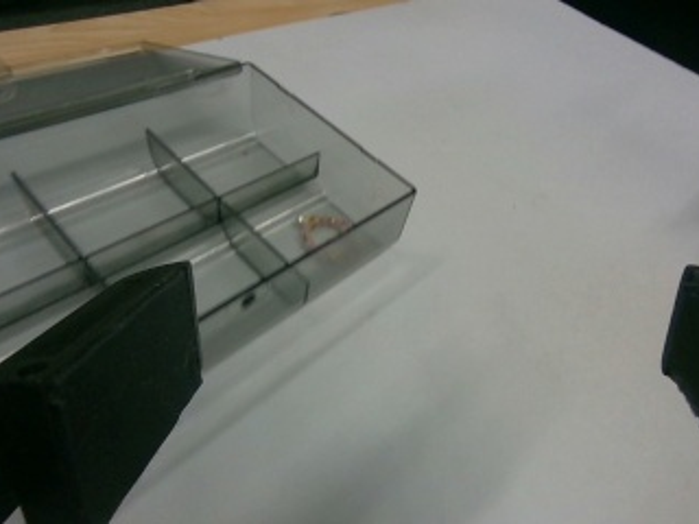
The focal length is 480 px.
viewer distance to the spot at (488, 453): 0.185 m.
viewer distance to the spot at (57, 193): 0.230 m.
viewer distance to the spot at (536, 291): 0.243 m.
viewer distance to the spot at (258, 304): 0.177 m.
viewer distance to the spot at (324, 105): 0.322 m.
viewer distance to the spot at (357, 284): 0.230 m.
